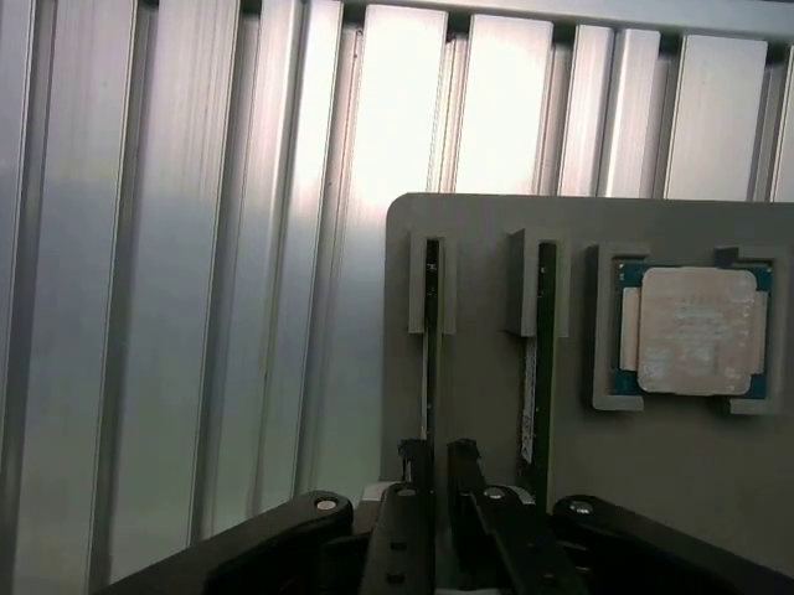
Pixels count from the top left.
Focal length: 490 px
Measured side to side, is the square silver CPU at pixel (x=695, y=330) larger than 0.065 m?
no
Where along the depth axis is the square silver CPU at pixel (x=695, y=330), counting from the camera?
roughly 16 cm
